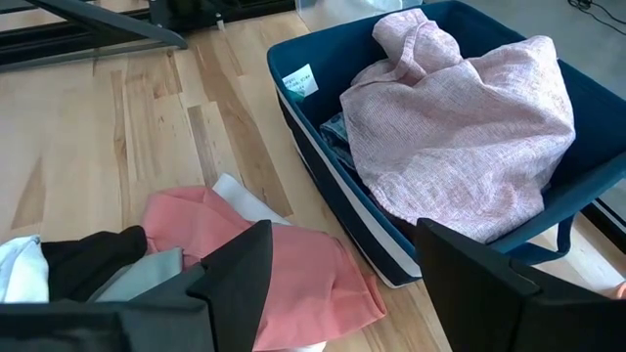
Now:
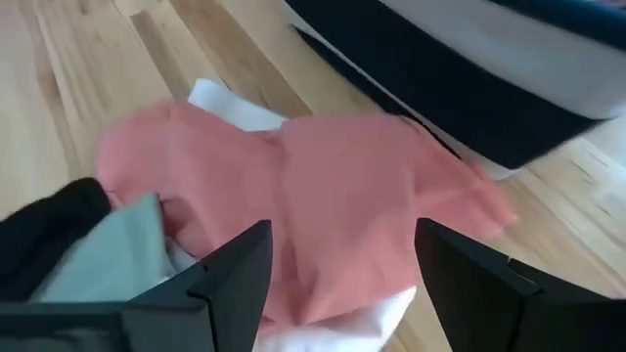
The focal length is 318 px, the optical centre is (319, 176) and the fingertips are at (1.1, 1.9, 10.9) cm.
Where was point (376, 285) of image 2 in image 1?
[297, 337]
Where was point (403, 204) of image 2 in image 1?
[323, 294]
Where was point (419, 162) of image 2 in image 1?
[339, 271]
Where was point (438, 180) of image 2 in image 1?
[347, 284]
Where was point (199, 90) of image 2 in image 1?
[222, 182]
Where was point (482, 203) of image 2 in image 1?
[367, 303]
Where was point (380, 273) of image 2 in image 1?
[301, 331]
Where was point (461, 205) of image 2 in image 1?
[355, 301]
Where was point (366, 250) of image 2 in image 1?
[296, 316]
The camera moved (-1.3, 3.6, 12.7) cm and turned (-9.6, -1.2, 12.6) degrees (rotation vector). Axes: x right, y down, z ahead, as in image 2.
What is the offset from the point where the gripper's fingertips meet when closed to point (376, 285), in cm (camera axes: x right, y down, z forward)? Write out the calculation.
Match in image 1: (297, 337)
Lens distortion: small
Corrected for the turn = (297, 337) rotated by (9.6, 1.2, -12.6) degrees = (333, 275)
Disparity in x = 333 - 376 = -43 px
Pixels from centre = 333 - 319 = 14 px
Depth = (focal length * move right - pixels from centre * move ahead) / disparity = (318 * (-1.3) - 14 * 12.7) / (-43) = (-413.4 - 177.8) / (-43) = -591.2 / (-43) = 13.7 cm
Right of the camera = (x - centre x) * depth / focal length = (376 - 319) * 13.7 / 318 = 2.5 cm
Down from the camera = (y - centre y) * depth / focal length = (285 - 176) * 13.7 / 318 = 4.7 cm
From the fingertips = (right, down, depth) - fingertips = (2.5, 4.7, 13.7) - (1.1, 1.9, 10.9) = (1.4, 2.8, 2.8) cm
Between the fingers? no
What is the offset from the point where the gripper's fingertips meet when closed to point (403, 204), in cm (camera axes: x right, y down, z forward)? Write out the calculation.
Match in image 1: (323, 294)
Lens distortion: small
Corrected for the turn = (323, 294) rotated by (9.6, 1.2, -12.6) degrees = (348, 233)
Disparity in x = 348 - 403 = -55 px
Pixels from centre = 348 - 319 = 29 px
Depth = (focal length * move right - pixels from centre * move ahead) / disparity = (318 * (-1.3) - 29 * 12.7) / (-55) = (-413.4 - 368.3) / (-55) = -781.7 / (-55) = 14.2 cm
Right of the camera = (x - centre x) * depth / focal length = (403 - 319) * 14.2 / 318 = 3.8 cm
Down from the camera = (y - centre y) * depth / focal length = (204 - 176) * 14.2 / 318 = 1.3 cm
From the fingertips = (right, down, depth) - fingertips = (3.8, 1.3, 14.2) - (1.1, 1.9, 10.9) = (2.7, -0.6, 3.3) cm
Between the fingers? no
